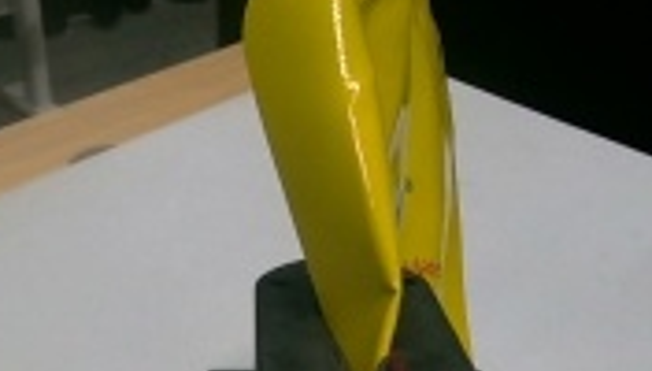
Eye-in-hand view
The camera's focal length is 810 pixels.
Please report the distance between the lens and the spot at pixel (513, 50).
99.7 cm
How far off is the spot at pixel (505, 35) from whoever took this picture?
100.1 cm
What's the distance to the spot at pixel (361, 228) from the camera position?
9.0 cm
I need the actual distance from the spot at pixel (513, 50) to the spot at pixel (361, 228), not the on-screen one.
94.6 cm
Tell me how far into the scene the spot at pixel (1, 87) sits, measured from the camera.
183.6 cm
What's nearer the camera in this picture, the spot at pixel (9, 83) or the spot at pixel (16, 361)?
the spot at pixel (16, 361)
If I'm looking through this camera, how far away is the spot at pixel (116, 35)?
209.4 cm
